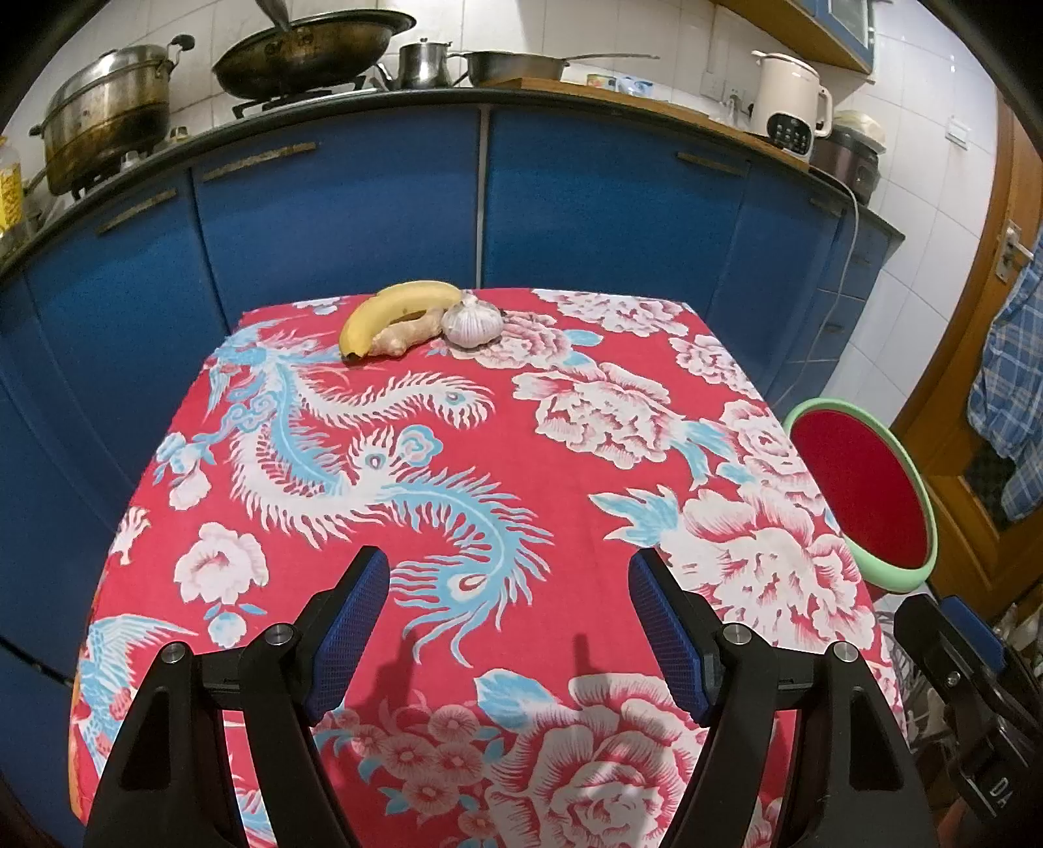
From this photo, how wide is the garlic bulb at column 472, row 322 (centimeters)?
5.2 centimeters
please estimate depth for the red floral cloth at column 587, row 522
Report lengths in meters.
0.235 meters
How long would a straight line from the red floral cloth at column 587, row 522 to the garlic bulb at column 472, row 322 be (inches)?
7.8 inches
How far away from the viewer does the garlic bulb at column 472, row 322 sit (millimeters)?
336 millimeters
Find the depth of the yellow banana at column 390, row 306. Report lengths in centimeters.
35.7 centimeters
